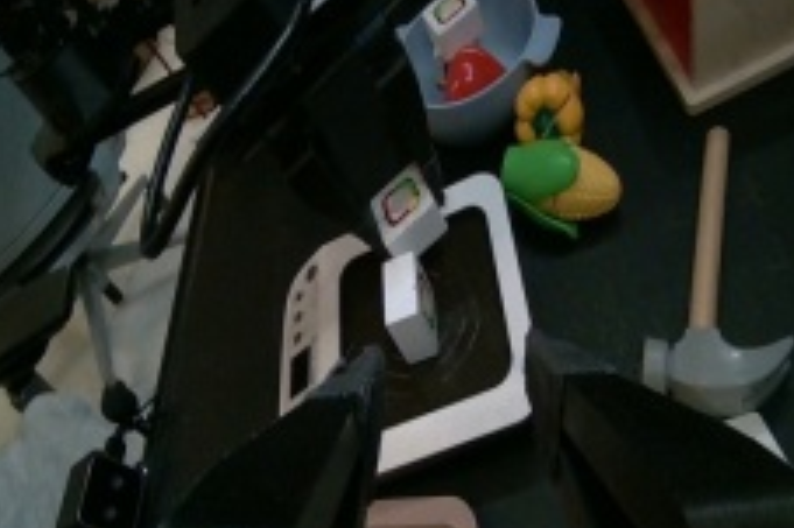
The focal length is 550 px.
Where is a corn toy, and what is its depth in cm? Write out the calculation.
Position in the image: (557, 183)
Edge pixels: (500, 178), (578, 147)
Span in pixels = √((578 - 500)² + (178 - 147)²) = 84 px
Physical span ≈ 5.4 cm
Distance = focal length · physical span / span in pixels = 550 · 5.4 / 84 = 35.4 cm
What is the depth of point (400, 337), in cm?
32.8
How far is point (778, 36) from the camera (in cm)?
36.6
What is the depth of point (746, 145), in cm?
36.2
